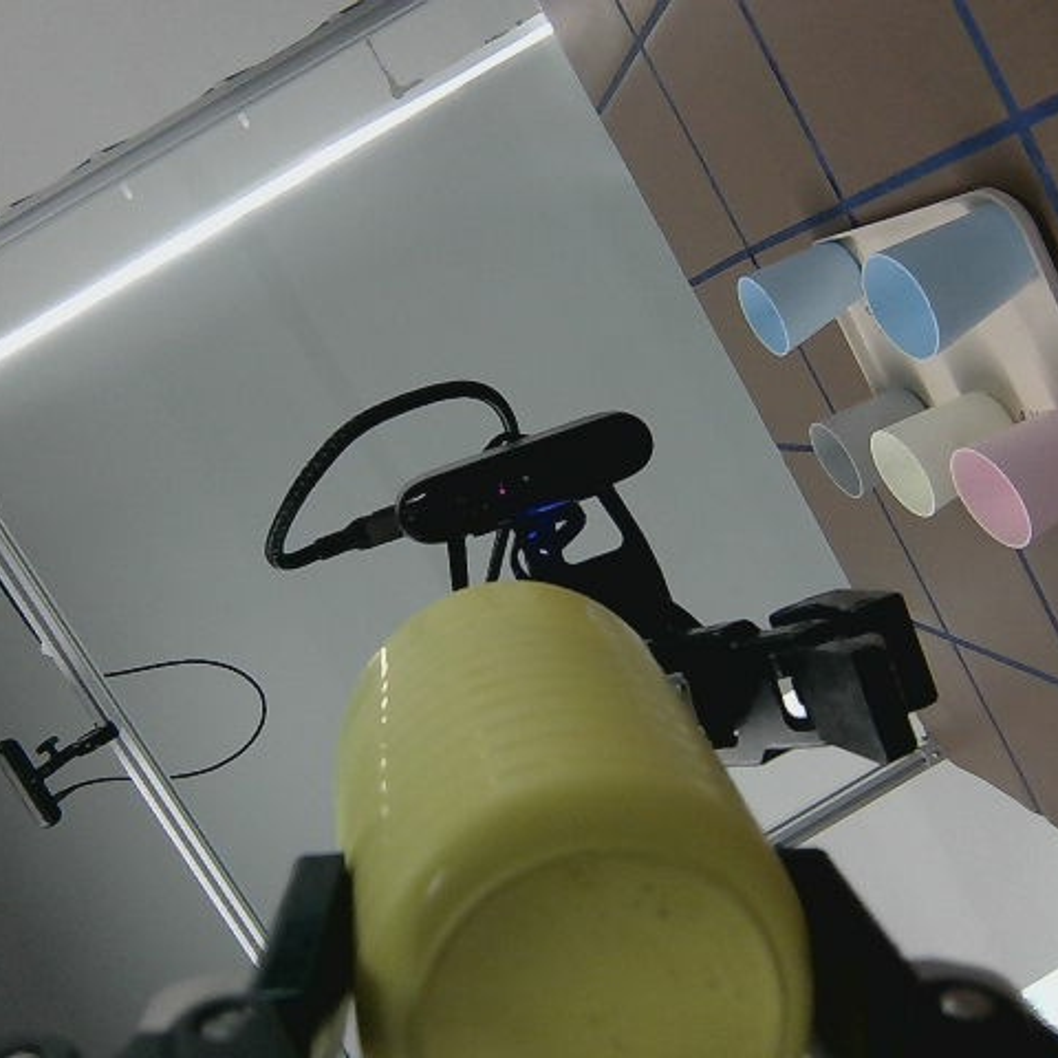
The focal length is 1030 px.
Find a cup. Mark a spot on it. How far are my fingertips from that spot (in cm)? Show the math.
Where the fingertips would meet: pixel (560, 898), depth: about 16.0 cm
Cup: pixel (933, 285), depth: about 62.3 cm
Ahead = object depth - fingertip depth = 62.3 - 16.0 = 46.3 cm
Right of the fingertips: about 26.1 cm
Down from the fingertips: about -20.6 cm
Distance = sqrt(ahead^2 + right^2 + down^2) = sqrt(46.3^2 + 26.1^2 + (-20.6)^2) = 57.0 cm
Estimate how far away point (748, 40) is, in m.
0.831
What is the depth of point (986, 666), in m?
1.081
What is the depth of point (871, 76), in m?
0.702
